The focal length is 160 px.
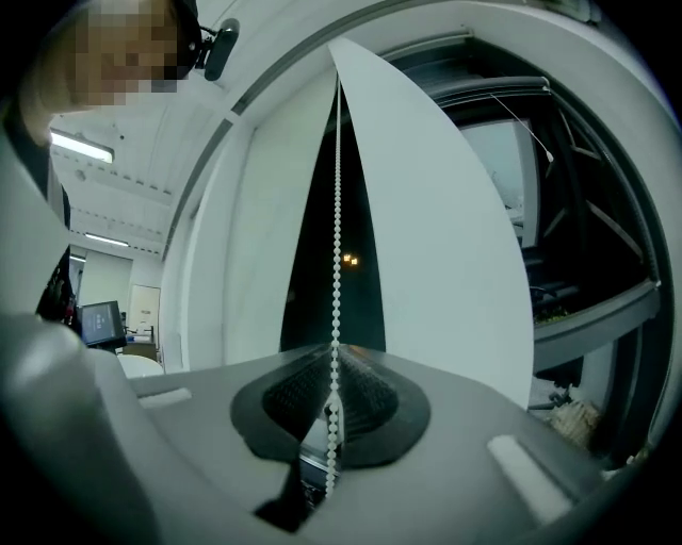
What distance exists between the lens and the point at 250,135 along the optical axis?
85.4 cm

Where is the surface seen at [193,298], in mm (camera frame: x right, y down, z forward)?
(-596, 125, 511)

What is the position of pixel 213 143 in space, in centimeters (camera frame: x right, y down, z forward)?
(-115.0, -113.4, 100.3)

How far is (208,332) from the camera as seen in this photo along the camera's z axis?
0.530m

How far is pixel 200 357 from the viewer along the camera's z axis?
47.5cm

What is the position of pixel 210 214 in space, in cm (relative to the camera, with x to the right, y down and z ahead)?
(-61.8, -25.4, 62.1)

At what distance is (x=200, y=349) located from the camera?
485 millimetres

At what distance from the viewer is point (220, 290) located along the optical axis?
2.016ft

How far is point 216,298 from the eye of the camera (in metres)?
0.593

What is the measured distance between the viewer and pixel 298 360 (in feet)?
0.260

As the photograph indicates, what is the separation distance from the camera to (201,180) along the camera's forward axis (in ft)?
4.089

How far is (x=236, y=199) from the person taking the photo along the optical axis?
74.1 centimetres
